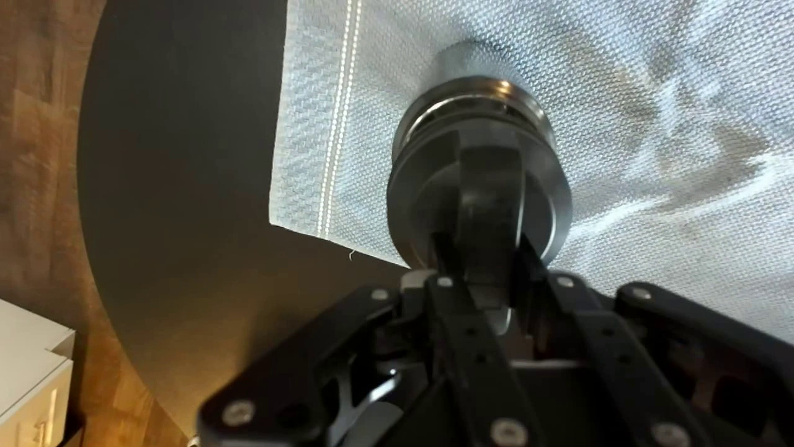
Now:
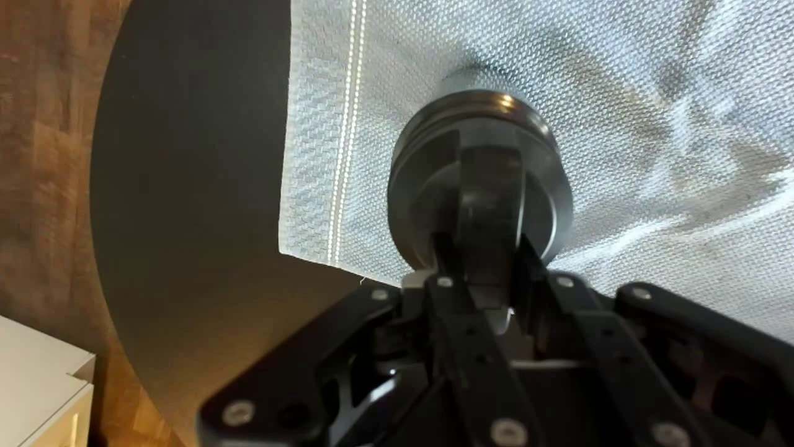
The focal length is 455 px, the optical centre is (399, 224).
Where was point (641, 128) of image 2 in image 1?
[630, 108]
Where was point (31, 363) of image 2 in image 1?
[8, 338]
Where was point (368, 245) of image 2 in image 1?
[358, 218]
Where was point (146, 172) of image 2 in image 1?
[136, 137]
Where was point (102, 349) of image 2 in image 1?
[81, 325]
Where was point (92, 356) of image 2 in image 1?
[71, 332]
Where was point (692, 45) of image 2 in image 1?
[683, 27]
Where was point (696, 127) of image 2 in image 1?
[683, 109]
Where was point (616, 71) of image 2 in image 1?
[609, 50]
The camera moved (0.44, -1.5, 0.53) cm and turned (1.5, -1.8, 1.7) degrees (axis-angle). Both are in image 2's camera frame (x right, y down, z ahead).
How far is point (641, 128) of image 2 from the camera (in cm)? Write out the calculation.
In image 1: (630, 108)
Lens distortion: small
Without the rotation = (630, 108) rotated by (-1.5, 1.8, -1.7) degrees = (643, 112)
Disparity in y = 112 - 128 = -16 px
Pixels from centre = 112 - 224 = -112 px
Depth = (focal length × move down - pixels from centre × move ahead) / disparity = (455 × (-1.5) - (-112) × 0.53) / (-16) = (-682.5 - (-59.36)) / (-16) = -623.14 / (-16) = 38.9 cm
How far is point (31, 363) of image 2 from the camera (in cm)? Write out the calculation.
In image 1: (8, 338)
Lens distortion: small
Without the rotation = (8, 338) rotated by (-1.5, 1.8, -1.7) degrees = (33, 359)
Disparity in y = 359 - 363 = -4 px, too small to triangulate
Depth by eye ≈ 162.1 cm
